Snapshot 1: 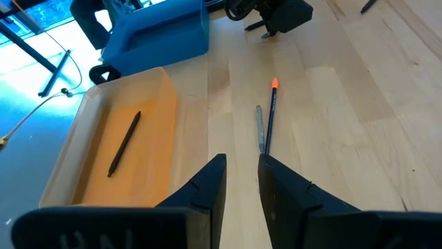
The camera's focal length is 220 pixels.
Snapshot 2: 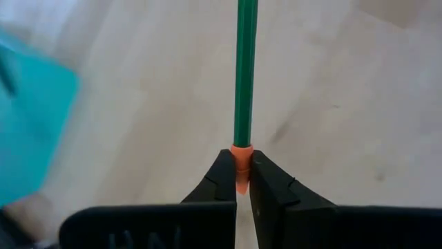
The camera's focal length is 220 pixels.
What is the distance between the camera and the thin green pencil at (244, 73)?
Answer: around 9.0cm
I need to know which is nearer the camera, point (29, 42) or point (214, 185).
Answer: point (214, 185)
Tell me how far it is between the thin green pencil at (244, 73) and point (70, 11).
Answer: around 29.4cm
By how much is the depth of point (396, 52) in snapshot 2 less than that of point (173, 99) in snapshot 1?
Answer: 26.4cm
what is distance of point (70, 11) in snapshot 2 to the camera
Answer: around 27.3cm
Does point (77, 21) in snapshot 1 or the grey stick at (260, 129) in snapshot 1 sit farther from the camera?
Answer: point (77, 21) in snapshot 1
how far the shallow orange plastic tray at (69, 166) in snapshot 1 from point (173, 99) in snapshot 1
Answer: around 22.0cm
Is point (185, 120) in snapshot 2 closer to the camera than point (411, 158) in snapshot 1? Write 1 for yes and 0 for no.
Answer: 1
